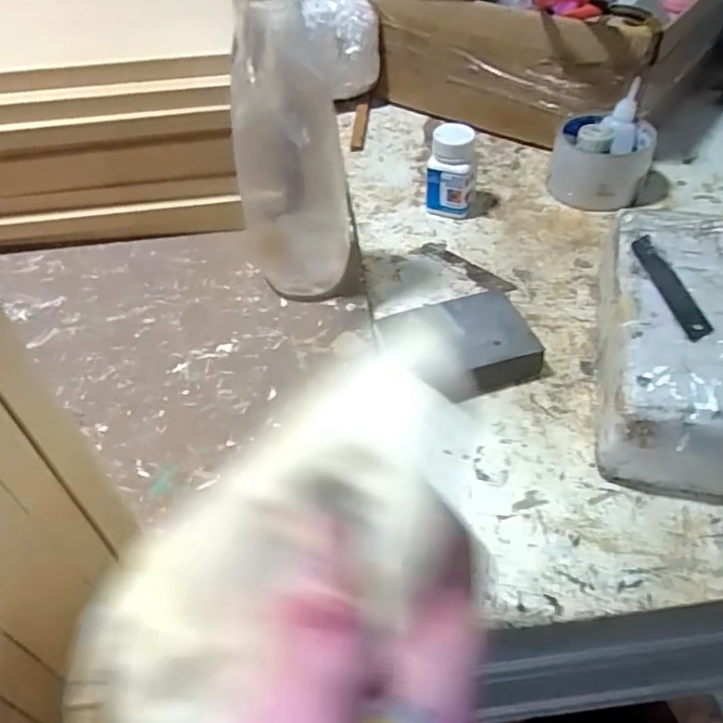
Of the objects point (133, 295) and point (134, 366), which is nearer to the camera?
point (134, 366)

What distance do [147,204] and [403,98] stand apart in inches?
13.65

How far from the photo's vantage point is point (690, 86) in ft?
2.465

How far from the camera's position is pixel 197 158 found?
50.8 centimetres

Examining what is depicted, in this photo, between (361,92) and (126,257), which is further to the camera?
(361,92)

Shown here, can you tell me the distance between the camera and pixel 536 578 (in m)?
0.330

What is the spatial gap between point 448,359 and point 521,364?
50mm

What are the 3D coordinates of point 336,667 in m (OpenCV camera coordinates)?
(-0.005, 0.065, 0.132)

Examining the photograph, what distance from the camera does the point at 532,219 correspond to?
567 millimetres

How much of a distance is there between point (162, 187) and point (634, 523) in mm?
436

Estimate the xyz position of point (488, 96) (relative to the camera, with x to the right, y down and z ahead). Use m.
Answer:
(0.132, -0.275, 0.645)

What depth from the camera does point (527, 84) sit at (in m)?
0.615

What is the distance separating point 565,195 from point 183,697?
0.538m

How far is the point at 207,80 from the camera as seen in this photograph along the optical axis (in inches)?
18.57

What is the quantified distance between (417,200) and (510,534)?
355mm

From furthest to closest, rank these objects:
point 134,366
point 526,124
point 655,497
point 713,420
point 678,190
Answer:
point 526,124
point 678,190
point 134,366
point 655,497
point 713,420

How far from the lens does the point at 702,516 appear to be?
0.352 meters

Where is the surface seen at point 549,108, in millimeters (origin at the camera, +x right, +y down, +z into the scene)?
(186, -250, 614)

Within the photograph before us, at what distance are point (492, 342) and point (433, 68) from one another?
39.6cm

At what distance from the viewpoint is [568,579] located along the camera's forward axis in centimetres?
32.9

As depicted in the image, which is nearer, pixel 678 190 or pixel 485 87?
pixel 678 190

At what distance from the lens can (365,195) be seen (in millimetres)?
613

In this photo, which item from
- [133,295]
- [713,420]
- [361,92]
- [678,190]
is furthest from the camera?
[361,92]
